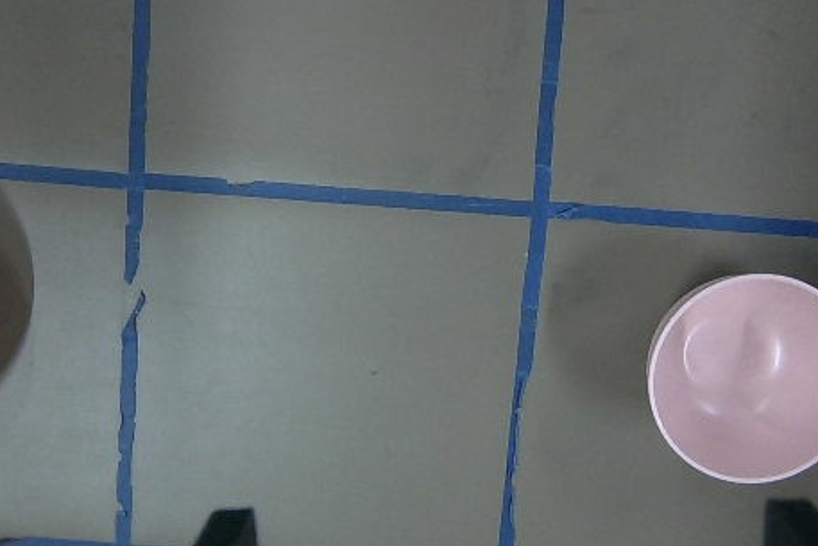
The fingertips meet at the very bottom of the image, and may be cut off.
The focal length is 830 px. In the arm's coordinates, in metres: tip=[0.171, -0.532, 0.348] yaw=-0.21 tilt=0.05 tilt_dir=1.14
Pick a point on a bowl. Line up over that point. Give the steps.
Bowl: pixel (756, 373)
Where the gripper would land: (463, 286)
Gap right in the picture ~ 0.180 m
Gap up in the picture ~ -0.058 m
Picture right, in the arm's axes = (cos(yaw), sin(yaw)) = (cos(-0.21), sin(-0.21)) = (0.978, -0.208)
Picture up, in the arm's axes = (-sin(yaw), cos(yaw)) = (0.208, 0.978)
Move = gap right * picture right + gap up * picture up = 0.180 * (0.978, -0.208) + (-0.058) * (0.208, 0.978) = (0.164, -0.094) m
New position = tip + move = (0.171, -0.532) + (0.164, -0.094) = (0.335, -0.626) m
Length of the move = sqrt(0.164**2 + (-0.094)**2) = 0.189 m
Lined up to begin with (within 0.02 m)? 0.189 >= 0.02, so no
